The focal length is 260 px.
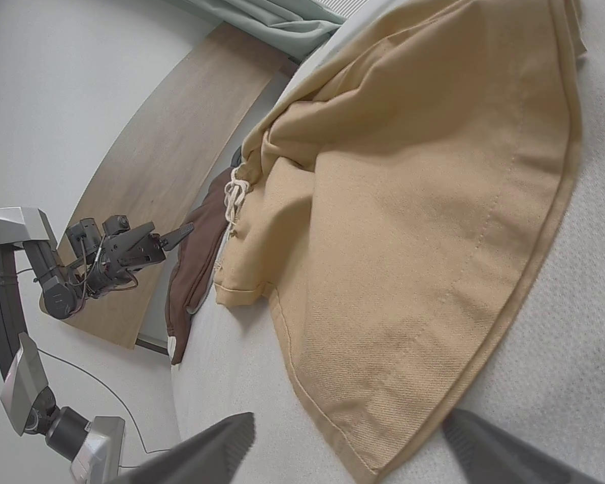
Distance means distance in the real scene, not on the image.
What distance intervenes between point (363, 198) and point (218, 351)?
0.23m

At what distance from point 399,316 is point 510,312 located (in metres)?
0.04

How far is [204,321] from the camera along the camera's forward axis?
15.42 inches

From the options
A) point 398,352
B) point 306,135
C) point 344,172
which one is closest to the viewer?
point 398,352

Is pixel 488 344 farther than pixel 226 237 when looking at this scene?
No

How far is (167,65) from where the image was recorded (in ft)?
3.38

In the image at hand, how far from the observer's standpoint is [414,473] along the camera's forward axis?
0.05 m

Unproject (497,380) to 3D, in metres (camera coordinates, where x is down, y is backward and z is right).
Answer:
(0.035, -0.050, 0.050)

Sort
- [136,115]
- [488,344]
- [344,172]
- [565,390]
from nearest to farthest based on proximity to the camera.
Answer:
1. [565,390]
2. [488,344]
3. [344,172]
4. [136,115]

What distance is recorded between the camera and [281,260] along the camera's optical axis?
0.20 m

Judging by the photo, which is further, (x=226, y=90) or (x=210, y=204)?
(x=226, y=90)

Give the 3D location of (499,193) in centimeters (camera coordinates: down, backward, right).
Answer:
(-1.8, -7.1, 6.3)

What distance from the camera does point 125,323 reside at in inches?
32.01

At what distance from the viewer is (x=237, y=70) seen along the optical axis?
113.8 cm

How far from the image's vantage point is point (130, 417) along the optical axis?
823 millimetres

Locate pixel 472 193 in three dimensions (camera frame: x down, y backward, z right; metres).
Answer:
(-0.018, -0.079, 0.058)

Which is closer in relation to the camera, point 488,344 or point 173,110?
point 488,344

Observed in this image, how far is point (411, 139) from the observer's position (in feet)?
0.40

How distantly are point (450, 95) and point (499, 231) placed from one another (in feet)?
0.23

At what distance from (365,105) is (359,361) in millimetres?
137

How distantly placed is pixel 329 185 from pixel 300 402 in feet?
0.38

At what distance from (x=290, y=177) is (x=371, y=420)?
0.17 meters

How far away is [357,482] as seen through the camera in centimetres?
6.7
